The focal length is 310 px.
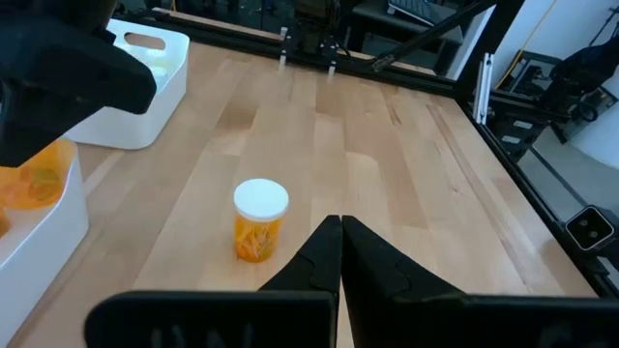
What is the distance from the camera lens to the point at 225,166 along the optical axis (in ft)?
1.244

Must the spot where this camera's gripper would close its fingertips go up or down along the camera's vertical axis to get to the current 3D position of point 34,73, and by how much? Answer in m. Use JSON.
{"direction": "up", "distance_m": 0.065}

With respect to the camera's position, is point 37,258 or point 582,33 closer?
point 37,258

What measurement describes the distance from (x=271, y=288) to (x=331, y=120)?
482mm

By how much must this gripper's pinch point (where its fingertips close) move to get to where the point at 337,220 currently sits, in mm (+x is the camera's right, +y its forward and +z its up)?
(-2, -7, 5)

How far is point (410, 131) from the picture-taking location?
55.7 centimetres

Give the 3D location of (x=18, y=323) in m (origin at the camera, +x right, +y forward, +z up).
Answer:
(-0.192, 0.204, -0.096)

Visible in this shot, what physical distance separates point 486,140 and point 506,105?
8.16 inches

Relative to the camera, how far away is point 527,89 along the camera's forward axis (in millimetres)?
3170

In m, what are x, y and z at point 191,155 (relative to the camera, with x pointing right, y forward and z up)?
(-0.147, 0.381, 0.027)

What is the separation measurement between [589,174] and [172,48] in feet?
11.025

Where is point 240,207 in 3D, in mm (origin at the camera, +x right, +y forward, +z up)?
(-57, 247, -24)

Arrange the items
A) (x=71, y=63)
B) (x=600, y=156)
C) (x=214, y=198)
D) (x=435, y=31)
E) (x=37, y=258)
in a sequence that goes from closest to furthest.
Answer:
1. (x=71, y=63)
2. (x=37, y=258)
3. (x=214, y=198)
4. (x=435, y=31)
5. (x=600, y=156)

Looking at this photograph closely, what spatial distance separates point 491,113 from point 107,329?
0.862 m

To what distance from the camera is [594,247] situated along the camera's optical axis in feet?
1.212

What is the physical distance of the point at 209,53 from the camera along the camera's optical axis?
2.072ft

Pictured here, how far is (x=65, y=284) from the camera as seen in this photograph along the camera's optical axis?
0.234m

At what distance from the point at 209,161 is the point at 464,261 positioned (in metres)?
0.315

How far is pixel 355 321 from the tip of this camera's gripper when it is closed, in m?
0.033

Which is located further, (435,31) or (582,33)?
(582,33)

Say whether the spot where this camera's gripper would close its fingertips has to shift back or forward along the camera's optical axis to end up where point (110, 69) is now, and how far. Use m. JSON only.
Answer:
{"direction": "forward", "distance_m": 0.042}

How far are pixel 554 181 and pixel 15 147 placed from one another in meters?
3.058

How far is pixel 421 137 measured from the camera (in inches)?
21.63

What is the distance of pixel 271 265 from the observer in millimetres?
287

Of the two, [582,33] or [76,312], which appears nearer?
[76,312]

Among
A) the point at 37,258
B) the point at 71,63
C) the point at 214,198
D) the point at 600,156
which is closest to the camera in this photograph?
the point at 71,63

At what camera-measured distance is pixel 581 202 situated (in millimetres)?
2254
